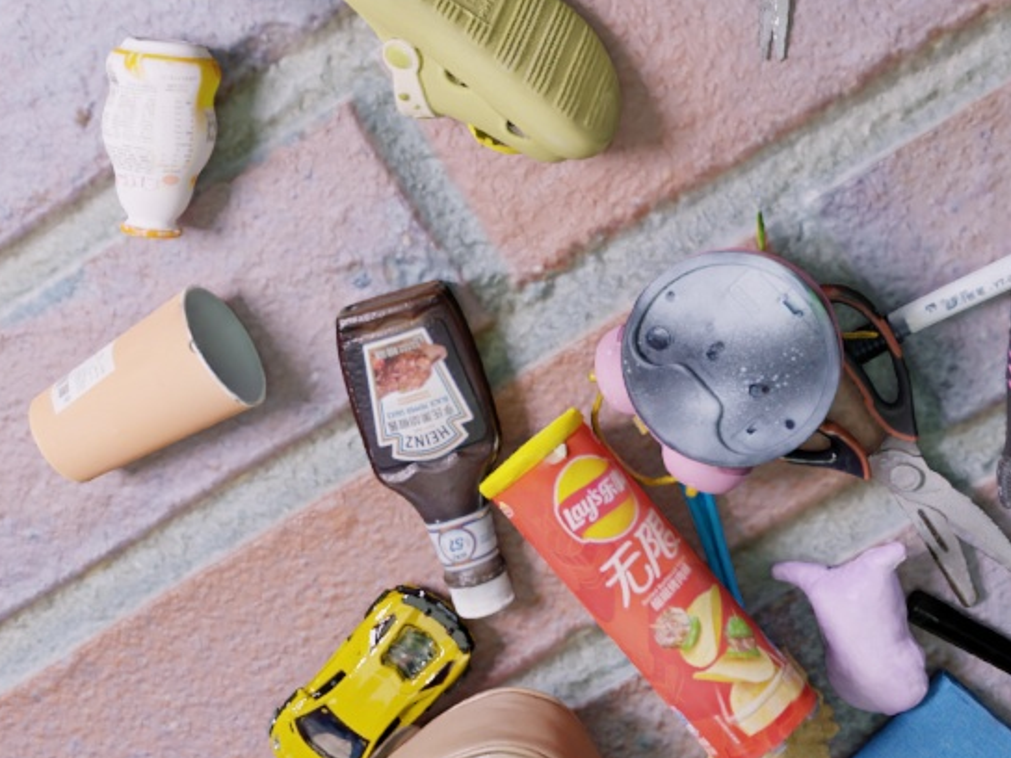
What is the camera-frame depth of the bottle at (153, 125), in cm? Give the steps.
Opposite edges: (166, 41), (148, 238)
Physical size across the view: about 11.0 cm
Apparent size = sqrt((166 - 148)^2 + (238 - 41)^2) = 198 px
Focal length: about 1710 px
Distance from the camera = focal length * physical size / apparent size = 1710 * 11.0 / 198 = 95.0 cm
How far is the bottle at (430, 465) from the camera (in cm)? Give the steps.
Opposite edges: (385, 293), (493, 614)
Physical size across the view: about 19.7 cm
Apparent size = sqrt((493 - 385)^2 + (614 - 293)^2) = 339 px
Distance from the camera = focal length * physical size / apparent size = 1710 * 19.7 / 339 = 99.4 cm
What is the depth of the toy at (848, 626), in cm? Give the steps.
Opposite edges: (863, 551), (895, 715)
Physical size across the view: about 9.7 cm
Apparent size = sqrt((895 - 863)^2 + (715 - 551)^2) = 167 px
Distance from the camera = focal length * physical size / apparent size = 1710 * 9.7 / 167 = 99.3 cm
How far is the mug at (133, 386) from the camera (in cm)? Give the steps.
Opposite edges: (32, 435), (250, 334)
Physical size across the view: about 13.9 cm
Apparent size = sqrt((250 - 32)^2 + (435 - 334)^2) = 240 px
Distance from the camera = focal length * physical size / apparent size = 1710 * 13.9 / 240 = 99.0 cm
